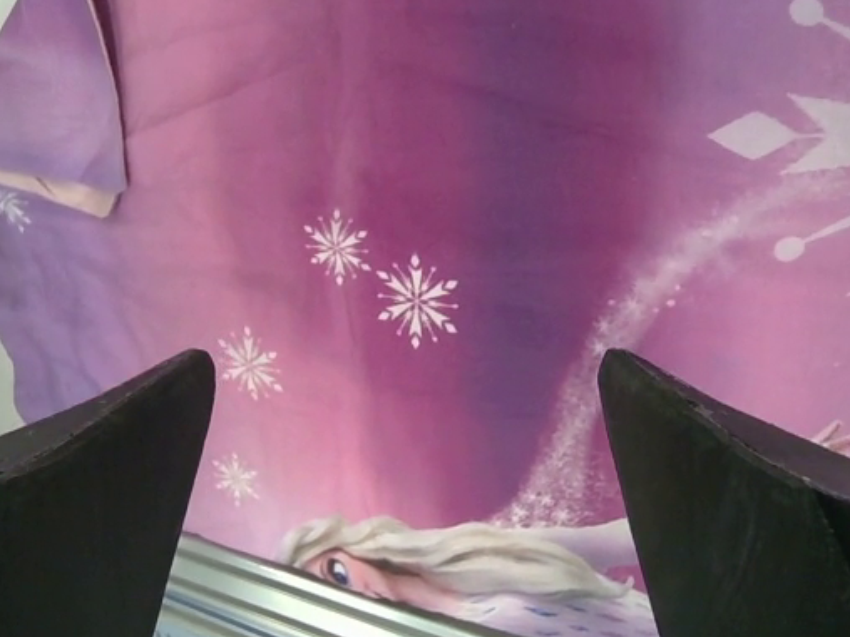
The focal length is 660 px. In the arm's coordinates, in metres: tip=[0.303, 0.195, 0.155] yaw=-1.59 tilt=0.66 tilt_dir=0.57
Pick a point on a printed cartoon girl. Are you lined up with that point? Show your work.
Printed cartoon girl: at (534, 582)
Spot straight below the gripper: (540, 217)
Offset right in the picture ≈ 0.010 m
Offset up in the picture ≈ -0.196 m
Picture right, in the arm's axes = (cos(yaw), sin(yaw)) = (cos(-1.59), sin(-1.59)) = (-0.019, -1.000)
Picture up, in the arm's axes = (-sin(yaw), cos(yaw)) = (1.000, -0.019)
Move = offset right × picture right + offset up × picture up = 0.010 × (-0.019, -1.000) + (-0.196) × (1.000, -0.019) = (-0.196, -0.006) m
Target = tip + move = (0.303, 0.195) + (-0.196, -0.006) = (0.107, 0.189) m
Distance to move = √((-0.196)² + (-0.006)²) = 0.196 m
Lined up (within 0.02 m)? 0.196 ≥ 0.02, so no
